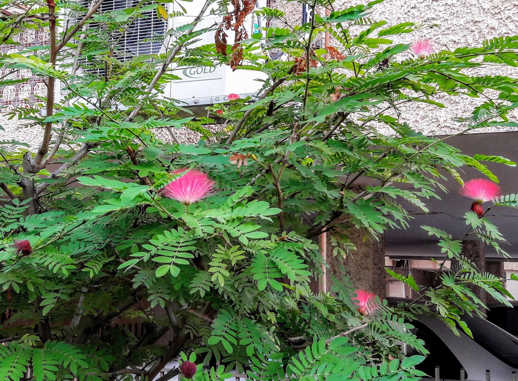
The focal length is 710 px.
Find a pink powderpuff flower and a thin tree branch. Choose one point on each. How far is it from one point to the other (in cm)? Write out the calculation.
Pink powderpuff flower: at (188, 187), depth ≈ 98.5 cm
Thin tree branch: at (68, 101), depth ≈ 132.6 cm
Difference in the image plane ≈ 30.5 cm
Depth difference = 132.6 − 98.5 = 34.1 cm
Straight-line distance = √(difference in the image plane² + depth difference²) = √(30.5² + 34.1²) = 45.7 cm
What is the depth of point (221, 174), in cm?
110.0
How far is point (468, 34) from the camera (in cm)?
181.2
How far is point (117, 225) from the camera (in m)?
1.084
